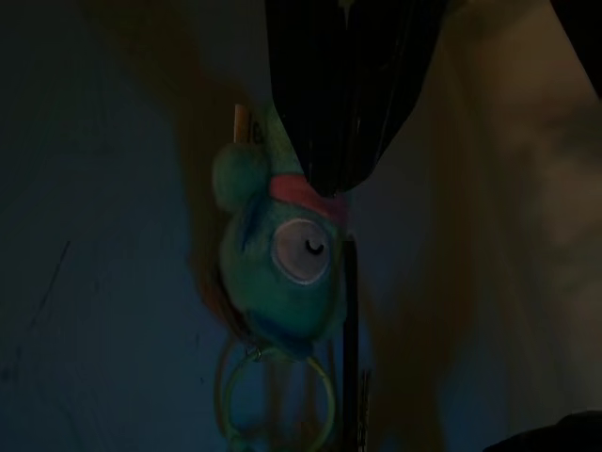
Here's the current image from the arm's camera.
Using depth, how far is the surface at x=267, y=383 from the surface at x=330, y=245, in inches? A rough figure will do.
3 in
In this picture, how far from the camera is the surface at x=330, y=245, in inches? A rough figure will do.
6 in
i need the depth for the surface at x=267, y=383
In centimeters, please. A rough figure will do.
17 cm
